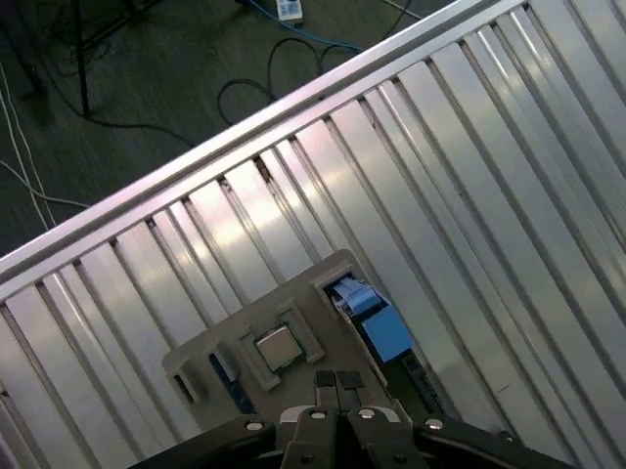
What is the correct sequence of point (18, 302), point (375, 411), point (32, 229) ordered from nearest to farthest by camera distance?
point (375, 411) → point (18, 302) → point (32, 229)

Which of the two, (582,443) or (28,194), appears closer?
(582,443)

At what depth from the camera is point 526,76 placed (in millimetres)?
395

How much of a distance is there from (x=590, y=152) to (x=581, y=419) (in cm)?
26.9

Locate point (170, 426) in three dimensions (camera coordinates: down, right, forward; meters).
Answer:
(0.179, -0.134, 0.367)

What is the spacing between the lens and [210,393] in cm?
36.0

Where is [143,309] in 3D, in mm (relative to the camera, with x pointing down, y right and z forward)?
(67, -160, 370)

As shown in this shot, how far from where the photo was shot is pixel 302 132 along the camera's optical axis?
1.251 feet

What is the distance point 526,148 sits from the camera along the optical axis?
39.2 cm

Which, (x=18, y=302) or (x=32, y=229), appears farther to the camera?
(x=32, y=229)

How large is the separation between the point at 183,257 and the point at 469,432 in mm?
318

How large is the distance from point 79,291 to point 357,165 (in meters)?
0.295

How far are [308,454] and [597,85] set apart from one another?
472mm

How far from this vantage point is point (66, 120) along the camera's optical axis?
1.194 meters

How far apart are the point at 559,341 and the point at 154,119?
120.0 cm

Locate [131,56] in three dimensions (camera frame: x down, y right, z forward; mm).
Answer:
(-573, -561, 1203)

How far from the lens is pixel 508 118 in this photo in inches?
15.45

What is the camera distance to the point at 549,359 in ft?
1.254

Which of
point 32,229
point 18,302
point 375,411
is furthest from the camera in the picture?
point 32,229

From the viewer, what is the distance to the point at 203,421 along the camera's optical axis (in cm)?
36.0

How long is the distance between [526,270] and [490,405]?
0.139 metres

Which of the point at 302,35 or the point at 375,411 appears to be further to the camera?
the point at 302,35

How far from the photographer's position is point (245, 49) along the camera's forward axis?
1221 millimetres
